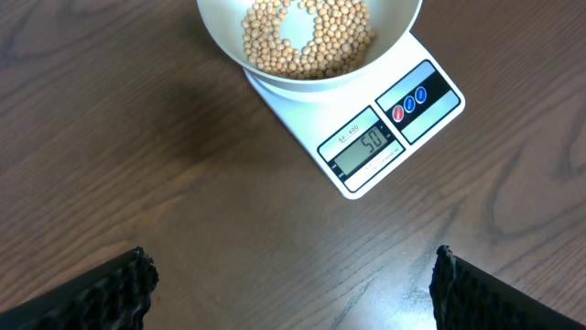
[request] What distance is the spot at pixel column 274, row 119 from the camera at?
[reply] About 311 millimetres.
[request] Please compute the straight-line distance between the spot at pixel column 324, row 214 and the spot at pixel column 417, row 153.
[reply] 114 millimetres or so.
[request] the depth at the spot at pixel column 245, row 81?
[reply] The depth is 317 millimetres.
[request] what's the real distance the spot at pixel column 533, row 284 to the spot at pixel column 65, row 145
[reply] Straight line: 493 millimetres.
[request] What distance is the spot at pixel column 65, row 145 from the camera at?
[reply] Approximately 313 millimetres.
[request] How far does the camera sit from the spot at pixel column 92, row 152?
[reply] Close to 311 millimetres.
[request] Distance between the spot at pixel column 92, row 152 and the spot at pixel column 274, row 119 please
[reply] Estimated: 195 millimetres.
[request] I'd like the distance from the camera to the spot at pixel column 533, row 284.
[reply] Roughly 283 millimetres.
